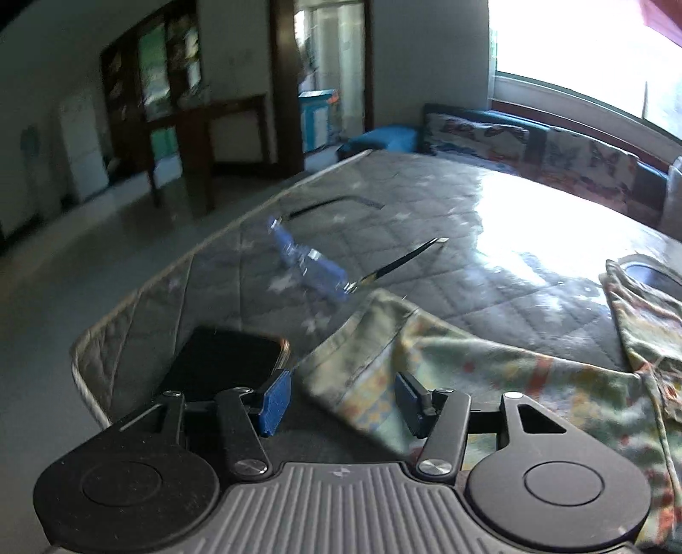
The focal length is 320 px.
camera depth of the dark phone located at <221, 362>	7.5 inches
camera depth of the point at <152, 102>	121.9 inches
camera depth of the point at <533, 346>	8.1 inches
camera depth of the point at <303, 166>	103.8 inches
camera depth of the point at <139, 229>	81.4 inches
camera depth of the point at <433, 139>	63.0 inches
